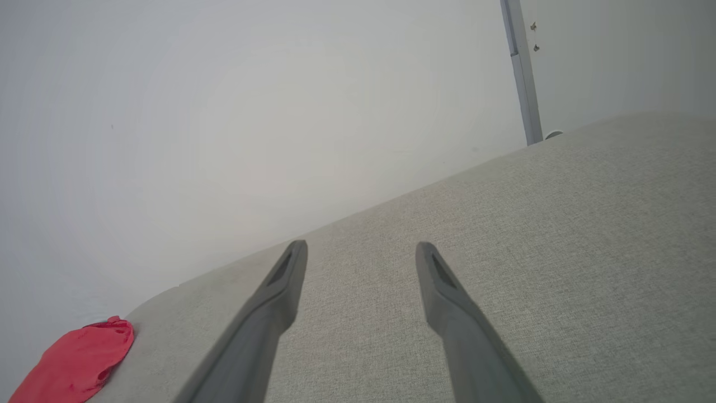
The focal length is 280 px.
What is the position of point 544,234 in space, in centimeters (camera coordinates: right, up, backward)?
(16.7, -3.1, -24.5)

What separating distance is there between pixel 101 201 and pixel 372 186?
655 mm

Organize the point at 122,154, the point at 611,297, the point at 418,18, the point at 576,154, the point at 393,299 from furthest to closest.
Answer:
1. the point at 122,154
2. the point at 418,18
3. the point at 576,154
4. the point at 393,299
5. the point at 611,297

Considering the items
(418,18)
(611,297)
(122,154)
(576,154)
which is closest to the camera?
(611,297)

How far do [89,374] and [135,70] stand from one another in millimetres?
523

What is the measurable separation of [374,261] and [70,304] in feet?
3.57

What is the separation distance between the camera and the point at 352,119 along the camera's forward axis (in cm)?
54.3

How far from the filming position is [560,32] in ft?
1.66

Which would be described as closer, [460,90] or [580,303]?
[580,303]

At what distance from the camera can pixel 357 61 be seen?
1.625ft

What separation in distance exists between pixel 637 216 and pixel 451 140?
361mm

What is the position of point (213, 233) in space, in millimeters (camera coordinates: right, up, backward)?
(-353, -83, -677)

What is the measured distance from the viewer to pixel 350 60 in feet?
1.62

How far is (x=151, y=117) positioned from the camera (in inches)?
21.75

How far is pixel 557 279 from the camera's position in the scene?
206mm

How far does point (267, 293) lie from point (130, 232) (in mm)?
820

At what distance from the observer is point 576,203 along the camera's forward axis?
25.8 centimetres

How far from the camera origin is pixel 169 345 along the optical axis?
0.38m

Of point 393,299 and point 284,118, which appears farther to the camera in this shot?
point 284,118

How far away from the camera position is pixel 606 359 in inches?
6.12

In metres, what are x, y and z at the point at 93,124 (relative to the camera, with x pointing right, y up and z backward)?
(-0.555, 0.158, -0.562)

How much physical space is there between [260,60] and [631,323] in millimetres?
582

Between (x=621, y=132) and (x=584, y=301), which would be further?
(x=621, y=132)
